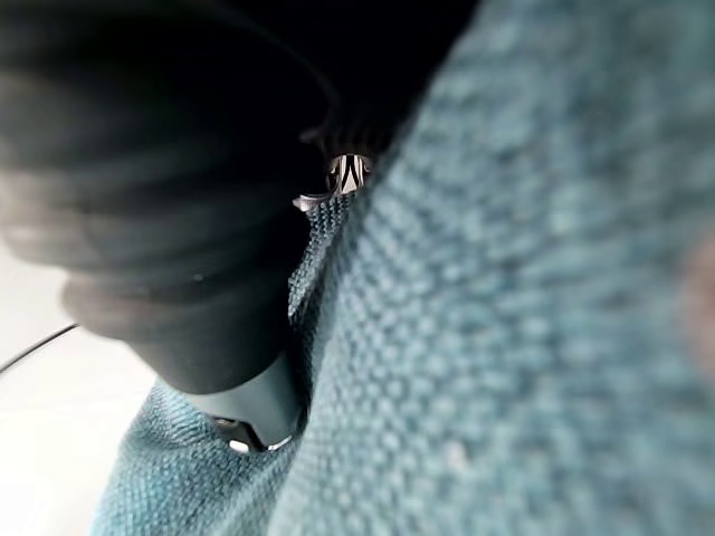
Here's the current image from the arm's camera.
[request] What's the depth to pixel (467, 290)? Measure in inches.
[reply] 1.7
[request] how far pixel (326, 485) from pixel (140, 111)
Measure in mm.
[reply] 64
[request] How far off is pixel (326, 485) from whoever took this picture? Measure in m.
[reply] 0.061
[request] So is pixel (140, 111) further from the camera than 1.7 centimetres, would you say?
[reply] yes
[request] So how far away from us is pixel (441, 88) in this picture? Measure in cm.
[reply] 4.4
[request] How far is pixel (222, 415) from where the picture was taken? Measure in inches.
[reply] 3.2
